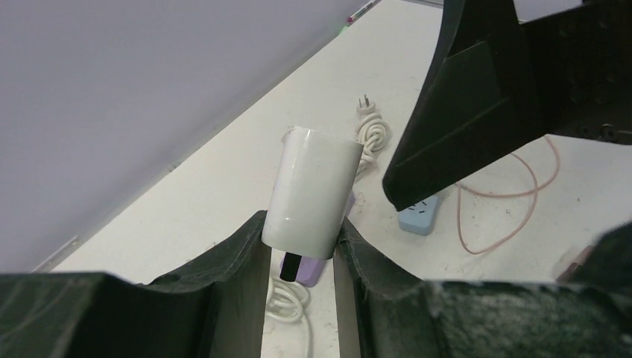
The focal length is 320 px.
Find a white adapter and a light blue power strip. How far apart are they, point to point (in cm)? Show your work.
White adapter: at (321, 156), depth: about 10.4 cm
Light blue power strip: at (415, 218), depth: about 44.0 cm
Offset in the image plane: about 14.7 cm
Depth offset = 44.0 - 10.4 = 33.6 cm
Straight-line distance = sqrt(offset in the image plane^2 + depth offset^2) = sqrt(14.7^2 + 33.6^2) = 36.7 cm
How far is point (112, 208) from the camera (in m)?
0.642
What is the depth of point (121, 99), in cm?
55.3
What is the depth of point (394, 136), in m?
0.564
